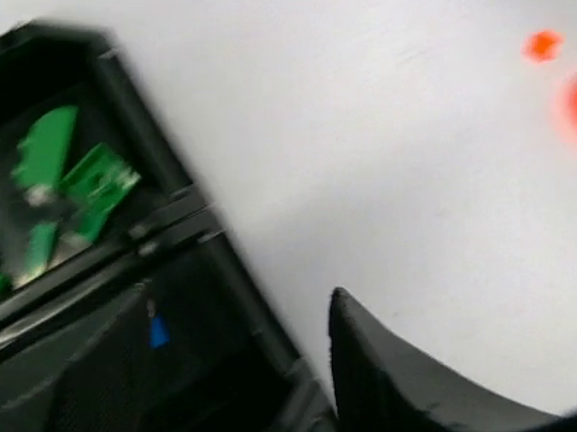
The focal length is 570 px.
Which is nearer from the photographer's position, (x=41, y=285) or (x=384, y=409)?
(x=384, y=409)

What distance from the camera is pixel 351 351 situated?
108 millimetres

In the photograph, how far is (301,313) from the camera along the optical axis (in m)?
0.374

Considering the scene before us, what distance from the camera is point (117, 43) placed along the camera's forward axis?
361 mm

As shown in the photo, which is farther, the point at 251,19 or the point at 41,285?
the point at 251,19

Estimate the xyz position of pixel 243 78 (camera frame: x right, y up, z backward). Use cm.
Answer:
(-3.0, 9.1, -38.0)

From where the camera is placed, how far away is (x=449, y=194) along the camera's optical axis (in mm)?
411

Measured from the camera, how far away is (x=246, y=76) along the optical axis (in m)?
0.381

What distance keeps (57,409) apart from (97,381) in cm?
1.8

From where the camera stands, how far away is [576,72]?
45.0 centimetres

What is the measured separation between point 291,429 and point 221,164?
17.0 cm

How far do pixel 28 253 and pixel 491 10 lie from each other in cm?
36.8

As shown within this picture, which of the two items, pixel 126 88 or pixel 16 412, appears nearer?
pixel 16 412

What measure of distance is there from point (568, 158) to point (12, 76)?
0.386 m

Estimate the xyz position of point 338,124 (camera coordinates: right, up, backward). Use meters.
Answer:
(0.033, 0.062, -0.394)

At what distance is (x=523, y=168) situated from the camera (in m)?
0.429

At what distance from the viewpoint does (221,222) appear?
33.5 centimetres

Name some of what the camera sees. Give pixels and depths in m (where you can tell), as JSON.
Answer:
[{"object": "tray", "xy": [234, 298], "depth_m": 0.321}, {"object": "green bricks", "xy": [47, 152], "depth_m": 0.308}, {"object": "blue brick", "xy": [158, 330]}]
